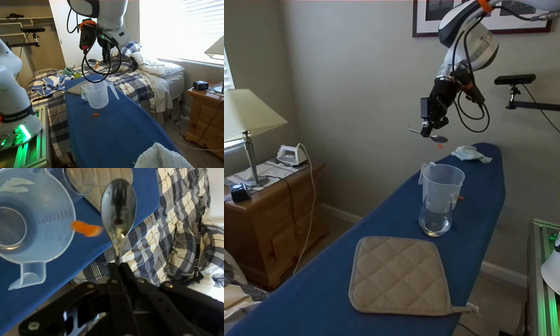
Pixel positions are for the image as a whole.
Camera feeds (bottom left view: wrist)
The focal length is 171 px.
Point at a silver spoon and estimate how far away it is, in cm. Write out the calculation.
Pixel: (118, 210)
Opposite edges: (118, 178), (118, 255)
Apparent size = 255 - 178 = 77 px
Physical size: about 7.4 cm
Depth = focal length * physical size / apparent size = 171 * 7.4 / 77 = 16.4 cm
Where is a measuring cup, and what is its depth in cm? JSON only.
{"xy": [46, 245], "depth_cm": 30.8}
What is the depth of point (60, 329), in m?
0.09
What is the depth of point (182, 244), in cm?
131.9
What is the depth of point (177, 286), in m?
0.12
